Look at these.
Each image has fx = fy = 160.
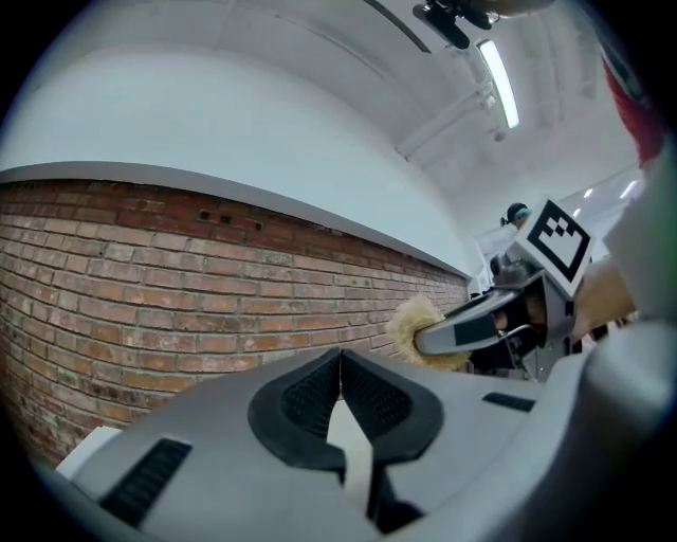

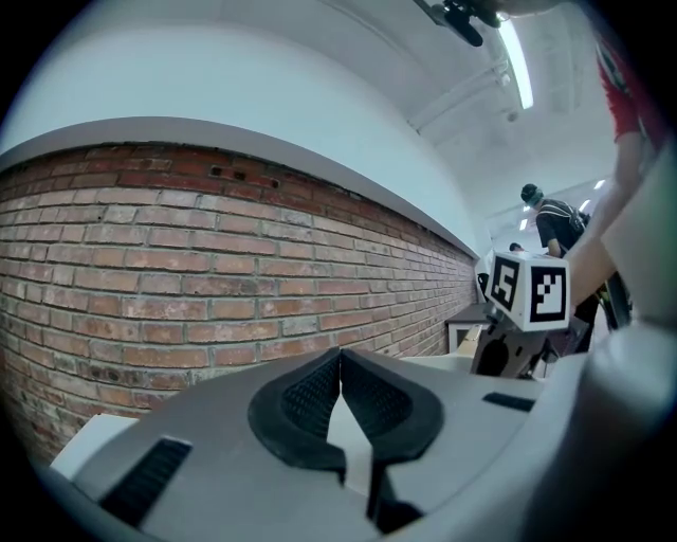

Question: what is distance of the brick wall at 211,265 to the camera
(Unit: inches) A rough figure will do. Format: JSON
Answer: {"result_in": 14}

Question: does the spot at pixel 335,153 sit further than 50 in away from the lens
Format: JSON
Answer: {"result": false}

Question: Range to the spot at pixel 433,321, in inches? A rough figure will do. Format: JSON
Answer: {"result_in": 39}

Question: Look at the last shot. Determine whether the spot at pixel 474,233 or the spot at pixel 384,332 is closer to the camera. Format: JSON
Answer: {"result": "spot at pixel 384,332"}

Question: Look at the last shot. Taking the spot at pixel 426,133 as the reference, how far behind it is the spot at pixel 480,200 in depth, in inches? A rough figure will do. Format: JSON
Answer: {"result_in": 21}

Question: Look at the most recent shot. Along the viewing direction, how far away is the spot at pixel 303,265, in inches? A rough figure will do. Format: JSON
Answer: {"result_in": 20}

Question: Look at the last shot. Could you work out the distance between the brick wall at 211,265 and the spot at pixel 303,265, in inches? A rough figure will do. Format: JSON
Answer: {"result_in": 11}

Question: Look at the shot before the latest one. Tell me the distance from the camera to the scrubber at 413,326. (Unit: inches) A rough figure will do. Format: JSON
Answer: {"result_in": 6}

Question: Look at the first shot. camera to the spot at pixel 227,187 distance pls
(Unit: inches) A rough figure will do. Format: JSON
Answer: {"result_in": 17}

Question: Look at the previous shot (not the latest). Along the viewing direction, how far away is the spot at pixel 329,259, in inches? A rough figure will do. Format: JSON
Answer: {"result_in": 29}

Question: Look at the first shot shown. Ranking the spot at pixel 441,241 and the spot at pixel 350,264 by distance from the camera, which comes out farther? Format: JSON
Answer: {"result": "spot at pixel 441,241"}

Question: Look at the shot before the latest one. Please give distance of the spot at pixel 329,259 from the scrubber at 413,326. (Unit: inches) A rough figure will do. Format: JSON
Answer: {"result_in": 24}

